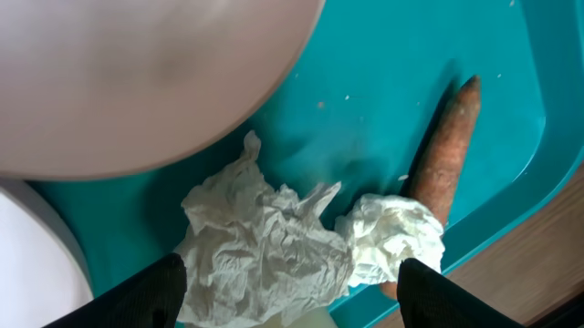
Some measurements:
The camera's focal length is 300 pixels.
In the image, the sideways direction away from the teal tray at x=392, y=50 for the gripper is left.
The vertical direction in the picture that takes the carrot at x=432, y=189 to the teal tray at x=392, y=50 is up.
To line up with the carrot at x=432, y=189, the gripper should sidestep right.
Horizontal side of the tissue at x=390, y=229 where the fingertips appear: left
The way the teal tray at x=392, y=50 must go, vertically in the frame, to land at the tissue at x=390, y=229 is down.
